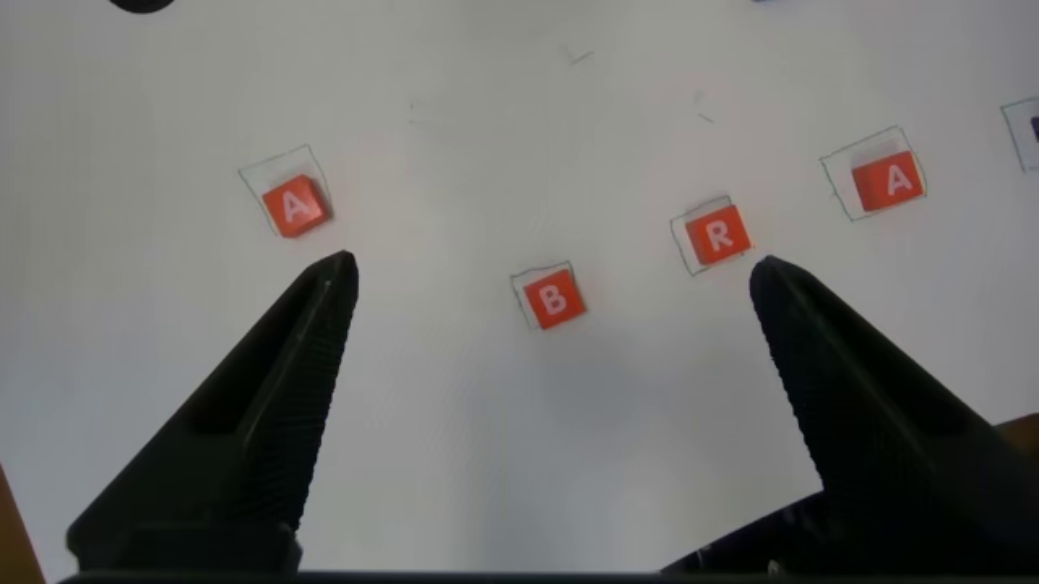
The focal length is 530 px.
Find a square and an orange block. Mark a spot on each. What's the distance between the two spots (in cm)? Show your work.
Square: pixel (885, 148), depth ≈ 34.0 cm
Orange block: pixel (294, 203), depth ≈ 32.5 cm
Gap across the image ≈ 38.2 cm
Depth gap = 34.0 - 32.5 = 1.5 cm
Total distance = sqrt(gap across the image^2 + depth gap^2) = sqrt(38.2^2 + 1.5^2) = 38.2 cm
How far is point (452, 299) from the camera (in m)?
0.34
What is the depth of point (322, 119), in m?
0.34
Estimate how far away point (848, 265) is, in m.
0.34
